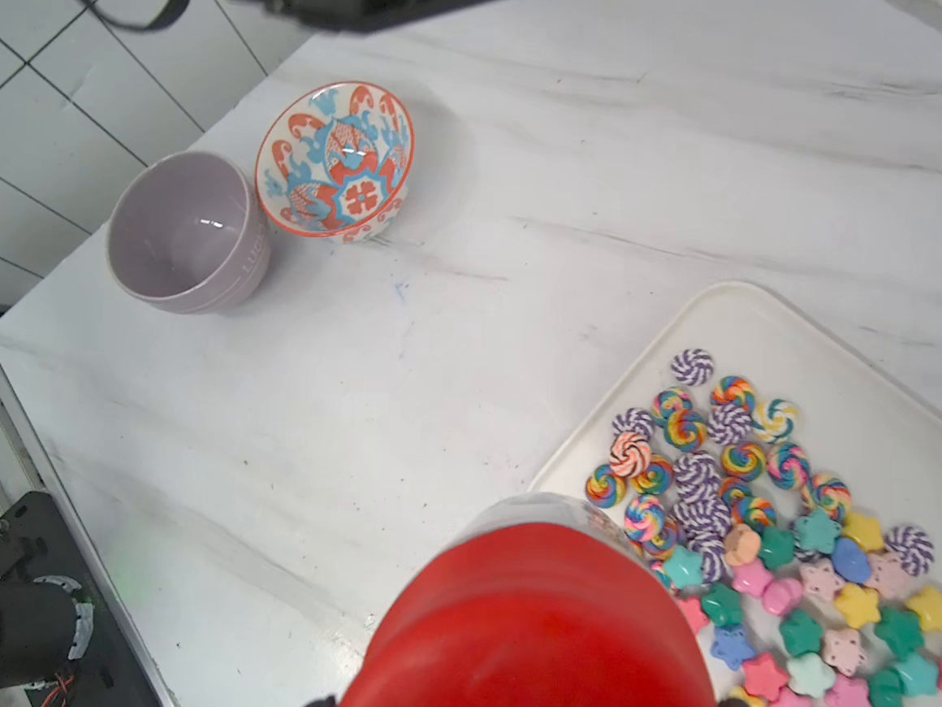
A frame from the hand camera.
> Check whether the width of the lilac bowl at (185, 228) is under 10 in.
yep
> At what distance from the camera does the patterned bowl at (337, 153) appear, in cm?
43.7 cm
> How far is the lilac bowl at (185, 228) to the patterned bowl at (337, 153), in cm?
12.9 cm
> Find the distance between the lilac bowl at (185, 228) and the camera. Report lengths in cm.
42.4 cm
